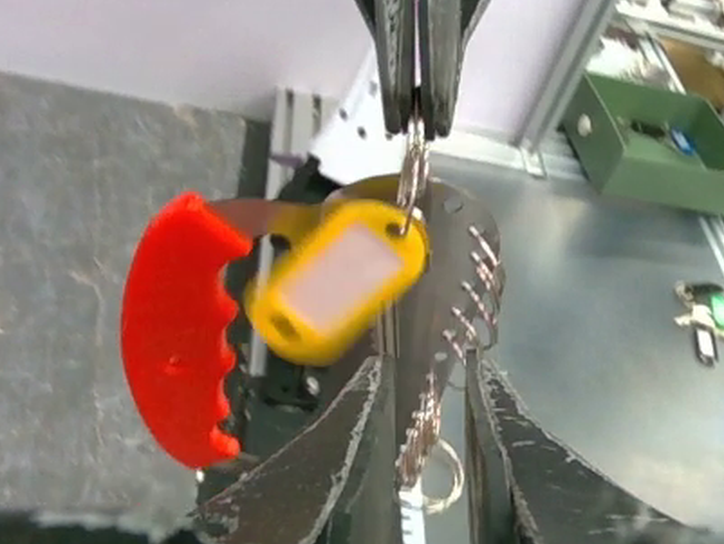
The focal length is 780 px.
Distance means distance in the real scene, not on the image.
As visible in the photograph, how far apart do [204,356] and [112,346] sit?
421mm

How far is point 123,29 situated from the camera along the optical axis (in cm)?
80.6

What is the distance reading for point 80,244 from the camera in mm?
655

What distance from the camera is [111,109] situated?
781 millimetres

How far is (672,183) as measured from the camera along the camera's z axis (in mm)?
869

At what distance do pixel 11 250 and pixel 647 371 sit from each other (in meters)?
0.554

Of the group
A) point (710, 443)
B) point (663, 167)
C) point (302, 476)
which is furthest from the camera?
point (663, 167)

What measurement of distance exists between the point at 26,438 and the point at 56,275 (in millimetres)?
145

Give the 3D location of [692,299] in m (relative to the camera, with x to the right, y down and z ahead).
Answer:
(0.347, 0.029, 0.788)

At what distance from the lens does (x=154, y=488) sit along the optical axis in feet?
1.725

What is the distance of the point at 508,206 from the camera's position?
0.830 m

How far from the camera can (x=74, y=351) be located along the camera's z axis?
58.3cm

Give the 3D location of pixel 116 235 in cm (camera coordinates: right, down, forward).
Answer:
(-20.2, -3.0, 67.0)

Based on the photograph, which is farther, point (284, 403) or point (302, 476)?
point (284, 403)

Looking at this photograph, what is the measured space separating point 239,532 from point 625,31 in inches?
50.43

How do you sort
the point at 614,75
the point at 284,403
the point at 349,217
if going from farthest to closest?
the point at 614,75 > the point at 284,403 > the point at 349,217

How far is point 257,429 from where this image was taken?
57.5 centimetres

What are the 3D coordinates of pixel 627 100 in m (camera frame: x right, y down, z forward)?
(0.346, -0.224, 0.987)

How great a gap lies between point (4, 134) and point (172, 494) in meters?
0.381

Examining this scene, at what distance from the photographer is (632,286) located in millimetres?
790

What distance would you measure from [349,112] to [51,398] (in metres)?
0.282

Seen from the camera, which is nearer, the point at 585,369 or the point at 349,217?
the point at 349,217

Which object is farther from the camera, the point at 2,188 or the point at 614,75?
the point at 614,75
